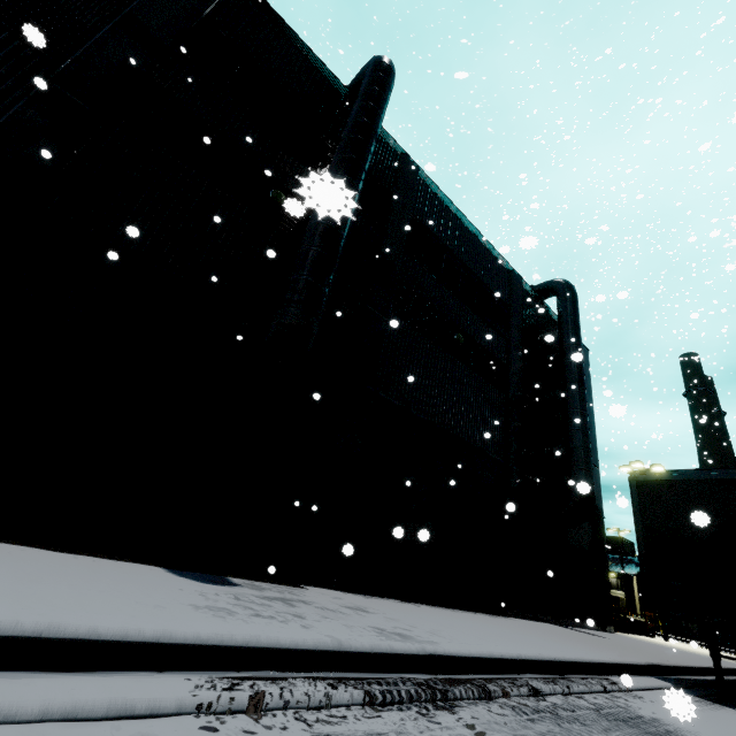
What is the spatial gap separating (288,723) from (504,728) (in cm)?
188

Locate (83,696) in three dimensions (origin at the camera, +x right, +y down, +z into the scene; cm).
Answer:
(-147, 169, 190)

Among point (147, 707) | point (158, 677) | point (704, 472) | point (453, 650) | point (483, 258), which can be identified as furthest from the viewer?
point (483, 258)

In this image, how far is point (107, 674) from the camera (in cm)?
219

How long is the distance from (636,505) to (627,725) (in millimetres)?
5723

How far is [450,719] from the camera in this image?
9.48 feet

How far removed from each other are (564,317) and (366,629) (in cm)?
1796

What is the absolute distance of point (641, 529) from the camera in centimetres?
816

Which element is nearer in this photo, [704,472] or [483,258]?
[704,472]

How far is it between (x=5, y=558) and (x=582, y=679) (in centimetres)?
746

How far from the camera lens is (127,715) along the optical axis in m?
1.93

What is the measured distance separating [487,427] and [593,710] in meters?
10.2

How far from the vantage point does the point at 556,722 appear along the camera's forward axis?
3.39 m

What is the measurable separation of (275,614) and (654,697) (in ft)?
20.1

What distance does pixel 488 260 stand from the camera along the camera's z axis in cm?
1744

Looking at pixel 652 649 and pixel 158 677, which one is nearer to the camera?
pixel 158 677

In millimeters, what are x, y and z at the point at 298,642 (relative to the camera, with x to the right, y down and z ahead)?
(-565, 2226, 2986)

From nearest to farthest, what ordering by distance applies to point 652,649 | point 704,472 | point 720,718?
point 720,718 < point 704,472 < point 652,649

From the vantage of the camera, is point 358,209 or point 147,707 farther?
point 358,209

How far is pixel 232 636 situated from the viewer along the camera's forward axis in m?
2.71

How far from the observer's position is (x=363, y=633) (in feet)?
13.3

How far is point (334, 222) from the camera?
8477 millimetres

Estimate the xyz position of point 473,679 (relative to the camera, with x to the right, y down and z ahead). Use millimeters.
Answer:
(1145, 3385, 4004)
